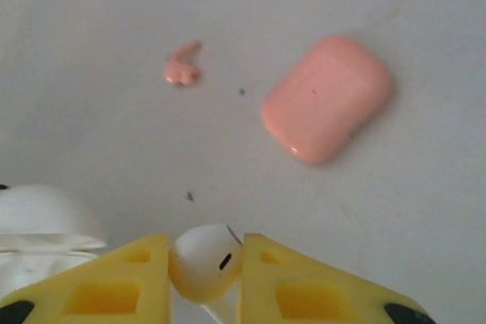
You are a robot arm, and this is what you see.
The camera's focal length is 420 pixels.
Question: If you stood behind the camera looking the way it points, which hand would be on the side of the pink case seen at 339,83: left or right?
Answer: right

Question: To centre the pink case seen at 339,83 in a zoomed-in view, which direction should the view window pan, right or left?
Answer: right

